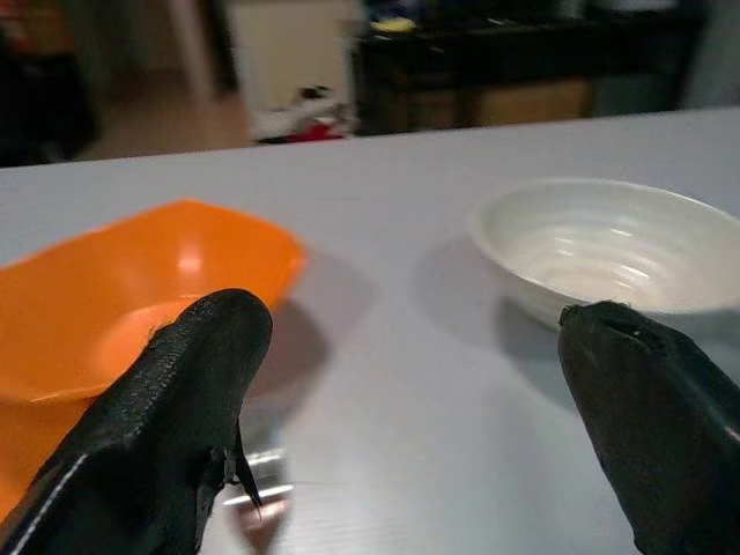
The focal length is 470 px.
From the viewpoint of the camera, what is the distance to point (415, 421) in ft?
0.819

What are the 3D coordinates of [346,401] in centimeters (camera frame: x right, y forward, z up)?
(-1.5, 26.3, -6.9)

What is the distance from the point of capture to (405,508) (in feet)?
0.692

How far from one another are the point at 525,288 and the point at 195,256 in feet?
0.736

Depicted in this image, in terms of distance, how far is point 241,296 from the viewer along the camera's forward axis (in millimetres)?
92

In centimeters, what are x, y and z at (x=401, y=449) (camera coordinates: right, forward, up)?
(1.5, 23.6, -8.5)

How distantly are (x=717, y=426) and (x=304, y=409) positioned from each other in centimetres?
22.2

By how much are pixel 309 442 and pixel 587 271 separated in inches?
8.60

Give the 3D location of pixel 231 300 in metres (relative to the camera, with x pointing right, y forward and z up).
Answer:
(-0.027, 0.090, -0.004)

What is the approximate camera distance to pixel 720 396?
0.063 meters

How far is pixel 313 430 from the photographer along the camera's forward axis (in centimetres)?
24.8

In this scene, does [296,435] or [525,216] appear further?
[525,216]

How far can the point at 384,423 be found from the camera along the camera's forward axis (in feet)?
0.820

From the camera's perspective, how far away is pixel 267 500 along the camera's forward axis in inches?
8.51

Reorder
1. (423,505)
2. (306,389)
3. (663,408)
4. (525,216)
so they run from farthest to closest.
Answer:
(525,216) → (306,389) → (423,505) → (663,408)

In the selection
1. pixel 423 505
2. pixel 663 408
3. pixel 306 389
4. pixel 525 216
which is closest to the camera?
pixel 663 408

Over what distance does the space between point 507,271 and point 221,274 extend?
0.192m

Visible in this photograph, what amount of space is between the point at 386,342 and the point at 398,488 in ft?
0.323

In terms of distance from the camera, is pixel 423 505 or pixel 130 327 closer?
pixel 423 505

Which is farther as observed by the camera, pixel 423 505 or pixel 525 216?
pixel 525 216

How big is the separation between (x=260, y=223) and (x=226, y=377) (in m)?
0.245

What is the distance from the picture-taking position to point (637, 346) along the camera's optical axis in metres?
0.075

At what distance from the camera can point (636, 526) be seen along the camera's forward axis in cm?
7.6
